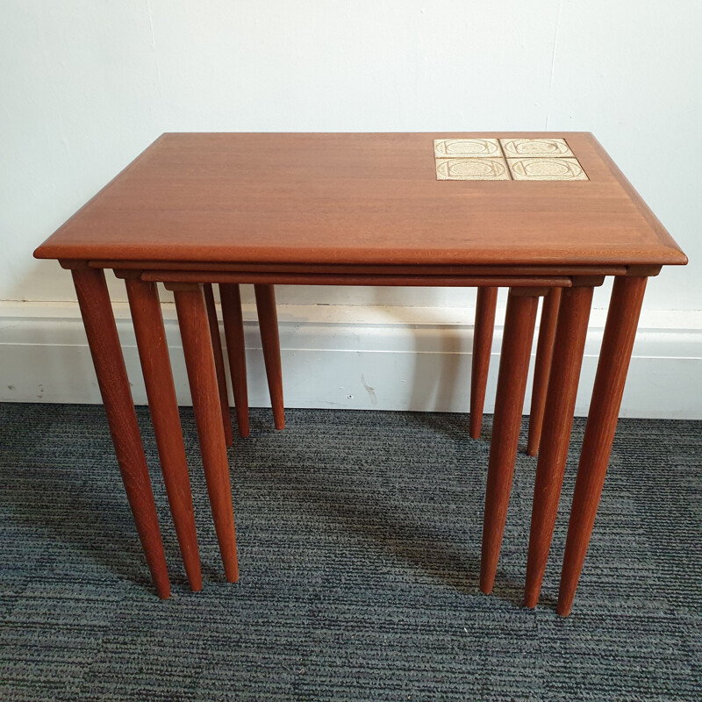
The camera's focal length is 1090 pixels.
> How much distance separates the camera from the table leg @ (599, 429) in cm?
113.6 cm
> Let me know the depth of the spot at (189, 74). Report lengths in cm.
142.2 cm
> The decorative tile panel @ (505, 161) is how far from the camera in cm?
122.2 cm
